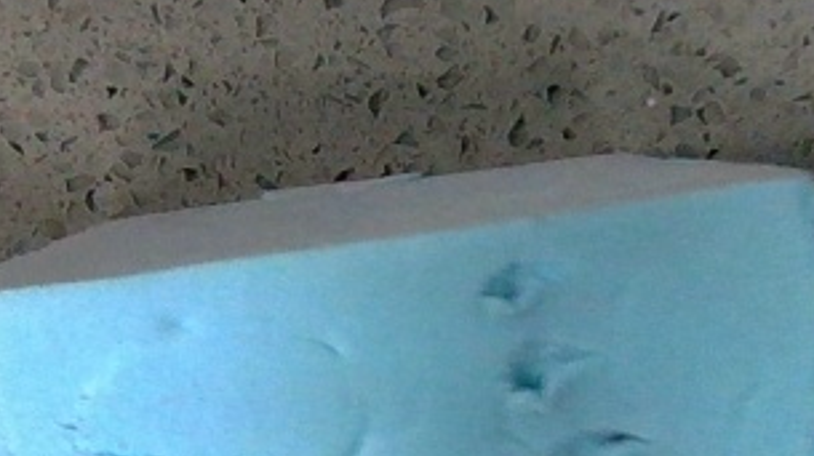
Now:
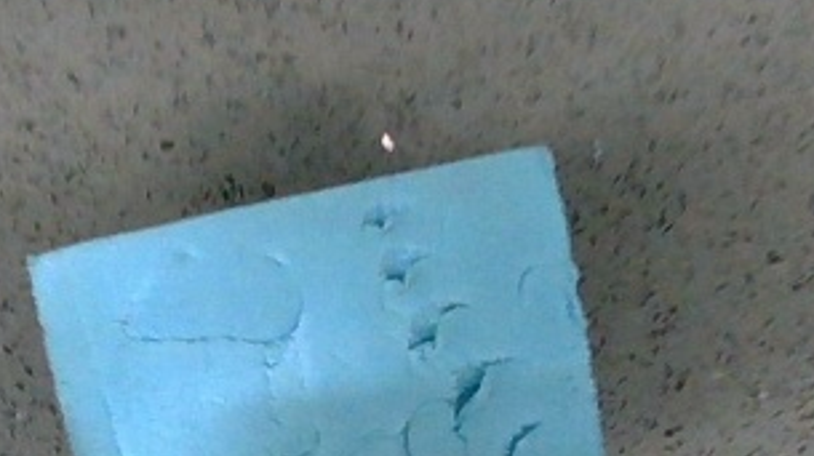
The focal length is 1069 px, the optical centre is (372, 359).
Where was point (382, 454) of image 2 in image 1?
moved
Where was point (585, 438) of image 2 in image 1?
moved
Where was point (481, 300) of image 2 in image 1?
moved
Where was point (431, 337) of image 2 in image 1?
moved
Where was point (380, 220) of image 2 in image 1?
moved
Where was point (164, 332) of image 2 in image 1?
moved
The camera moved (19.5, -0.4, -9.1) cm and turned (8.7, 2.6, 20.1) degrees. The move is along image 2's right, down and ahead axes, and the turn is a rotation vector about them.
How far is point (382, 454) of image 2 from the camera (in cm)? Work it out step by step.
In image 1: it moved, so can't triangulate
Depth by eye ≈ 12.3 cm
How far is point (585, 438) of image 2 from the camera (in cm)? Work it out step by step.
In image 1: it moved, so can't triangulate
Depth by eye ≈ 12.5 cm
